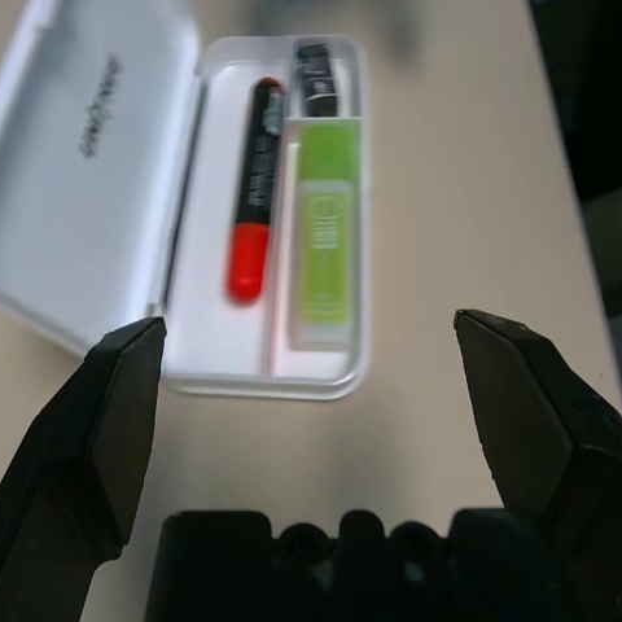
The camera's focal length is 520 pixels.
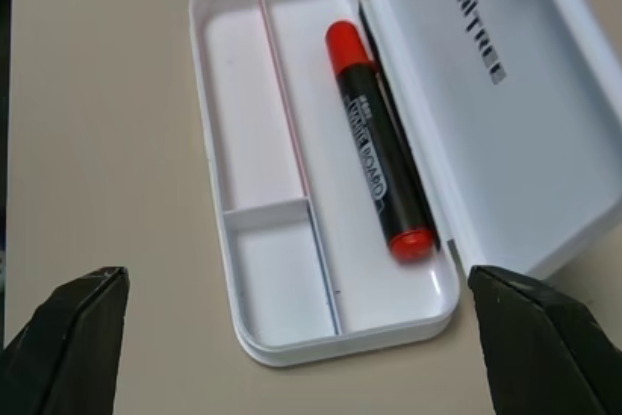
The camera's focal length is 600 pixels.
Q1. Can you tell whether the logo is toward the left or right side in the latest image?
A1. Right.

